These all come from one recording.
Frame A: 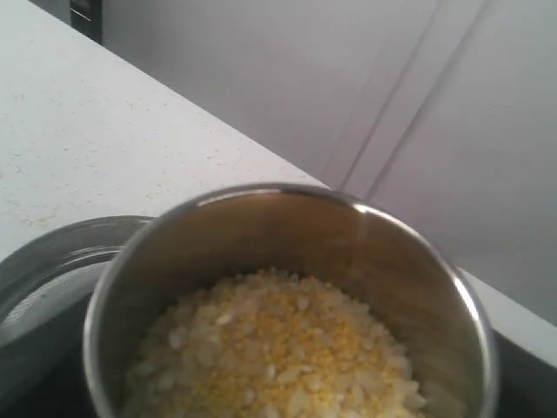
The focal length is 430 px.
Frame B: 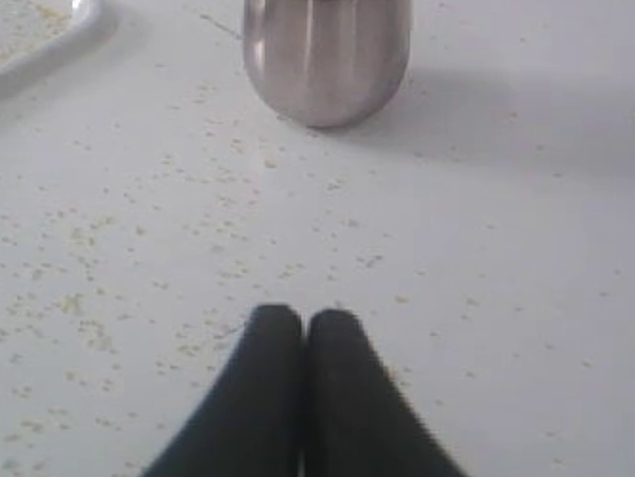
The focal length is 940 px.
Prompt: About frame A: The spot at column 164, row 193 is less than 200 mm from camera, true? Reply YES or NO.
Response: NO

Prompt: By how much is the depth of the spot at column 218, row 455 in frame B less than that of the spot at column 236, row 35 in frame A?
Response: 910 mm

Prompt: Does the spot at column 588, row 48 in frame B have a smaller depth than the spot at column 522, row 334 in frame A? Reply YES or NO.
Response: NO

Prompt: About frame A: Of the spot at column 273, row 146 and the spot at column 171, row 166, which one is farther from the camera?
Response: the spot at column 273, row 146

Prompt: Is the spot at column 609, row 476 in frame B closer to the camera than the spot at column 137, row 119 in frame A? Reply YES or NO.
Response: YES

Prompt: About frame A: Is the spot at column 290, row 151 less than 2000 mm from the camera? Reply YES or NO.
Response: YES

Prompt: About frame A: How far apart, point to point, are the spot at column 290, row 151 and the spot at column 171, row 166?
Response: about 643 mm

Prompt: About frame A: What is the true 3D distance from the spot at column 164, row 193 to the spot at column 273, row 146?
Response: about 689 mm

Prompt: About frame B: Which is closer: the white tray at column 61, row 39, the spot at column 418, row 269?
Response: the spot at column 418, row 269

